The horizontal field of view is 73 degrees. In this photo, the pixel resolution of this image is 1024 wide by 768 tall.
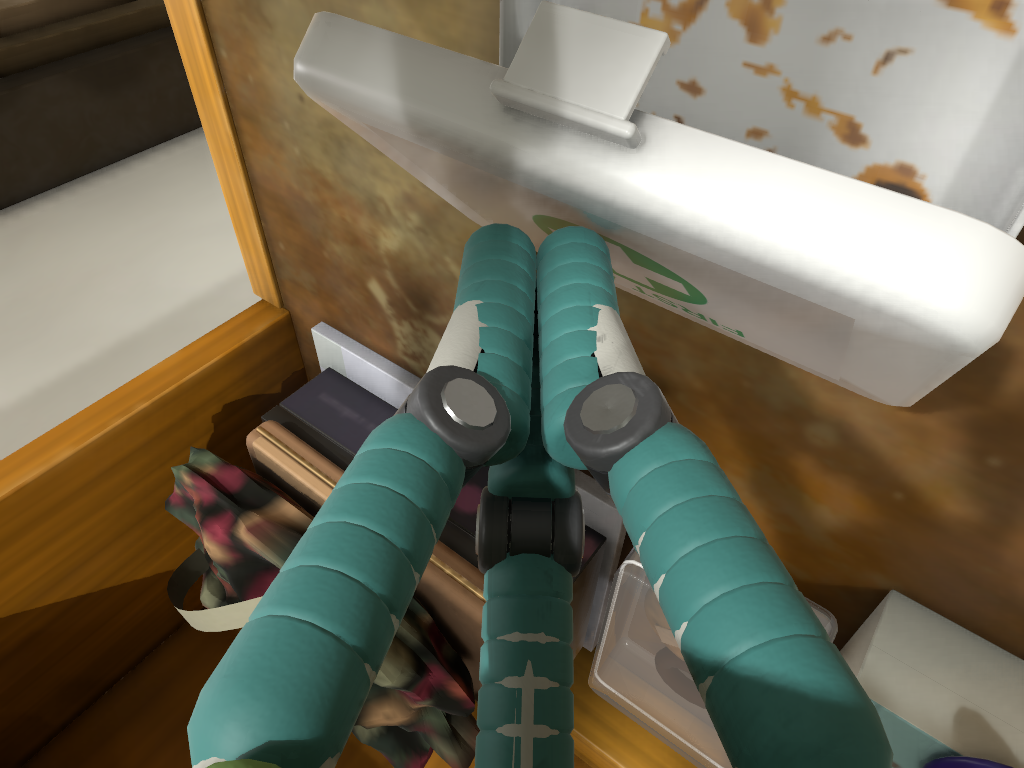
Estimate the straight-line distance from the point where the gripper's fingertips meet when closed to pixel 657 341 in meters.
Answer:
0.132

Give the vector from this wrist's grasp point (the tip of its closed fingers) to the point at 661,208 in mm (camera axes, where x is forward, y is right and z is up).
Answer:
(-27, 18, 10)

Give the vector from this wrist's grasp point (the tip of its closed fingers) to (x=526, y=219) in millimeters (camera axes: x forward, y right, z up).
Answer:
(30, -1, 22)

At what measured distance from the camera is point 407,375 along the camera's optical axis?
36.9 cm

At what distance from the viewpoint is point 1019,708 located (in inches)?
8.73

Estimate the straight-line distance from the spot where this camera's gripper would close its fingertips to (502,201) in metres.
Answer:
0.034

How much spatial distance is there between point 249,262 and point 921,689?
14.82 inches

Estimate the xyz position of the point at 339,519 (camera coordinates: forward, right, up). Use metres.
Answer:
(0.075, -0.019, -0.015)

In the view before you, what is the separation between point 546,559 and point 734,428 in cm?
16.6

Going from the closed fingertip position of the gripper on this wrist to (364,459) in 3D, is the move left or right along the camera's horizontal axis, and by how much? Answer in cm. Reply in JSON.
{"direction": "left", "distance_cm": 2.2}

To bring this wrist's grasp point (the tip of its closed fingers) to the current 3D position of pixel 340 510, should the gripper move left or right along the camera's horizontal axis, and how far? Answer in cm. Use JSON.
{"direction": "left", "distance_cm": 2.3}

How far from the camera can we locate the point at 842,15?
158 millimetres

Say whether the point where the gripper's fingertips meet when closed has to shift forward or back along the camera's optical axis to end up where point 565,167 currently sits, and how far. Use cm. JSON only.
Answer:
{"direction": "back", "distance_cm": 2.1}

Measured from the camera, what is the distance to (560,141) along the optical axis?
108 mm

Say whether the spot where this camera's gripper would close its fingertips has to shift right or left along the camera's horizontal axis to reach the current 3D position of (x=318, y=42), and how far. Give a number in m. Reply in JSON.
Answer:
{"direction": "left", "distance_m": 0.041}

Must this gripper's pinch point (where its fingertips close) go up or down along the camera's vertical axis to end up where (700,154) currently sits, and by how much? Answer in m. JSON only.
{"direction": "up", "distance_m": 0.018}

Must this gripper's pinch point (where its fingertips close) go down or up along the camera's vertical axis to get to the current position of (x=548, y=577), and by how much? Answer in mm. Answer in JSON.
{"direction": "down", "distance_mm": 44}

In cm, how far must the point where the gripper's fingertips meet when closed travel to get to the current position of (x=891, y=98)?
10.3

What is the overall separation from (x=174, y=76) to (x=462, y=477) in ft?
3.777

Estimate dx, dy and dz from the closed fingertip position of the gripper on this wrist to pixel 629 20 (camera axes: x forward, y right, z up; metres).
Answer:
(0.059, 0.027, 0.083)
